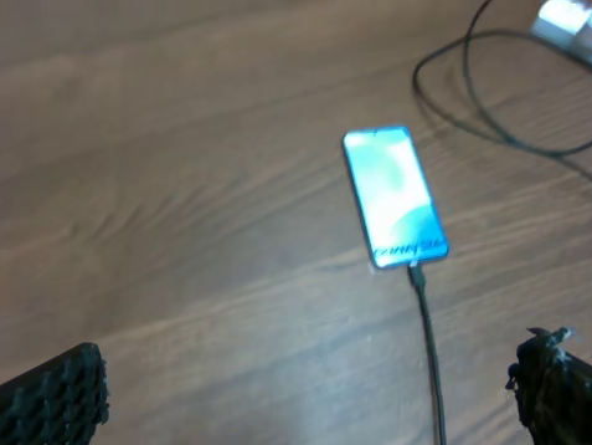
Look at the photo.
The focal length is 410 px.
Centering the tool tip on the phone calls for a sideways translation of 102 millimetres to the right.
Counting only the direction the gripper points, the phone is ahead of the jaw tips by 291 millimetres.
